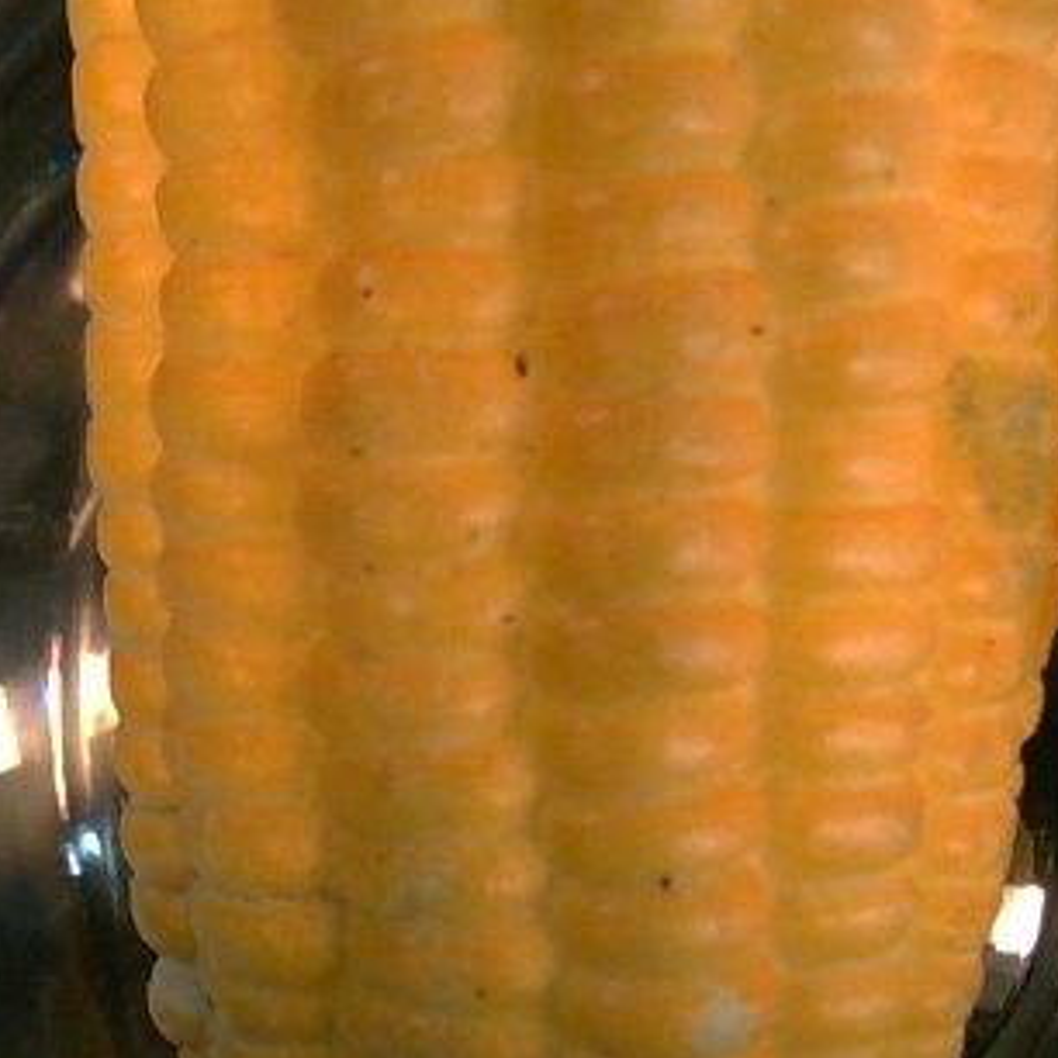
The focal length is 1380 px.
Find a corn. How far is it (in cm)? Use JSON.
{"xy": [589, 178], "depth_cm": 5.6}
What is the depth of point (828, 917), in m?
0.061
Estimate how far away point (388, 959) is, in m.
0.061
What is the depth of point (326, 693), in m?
0.061
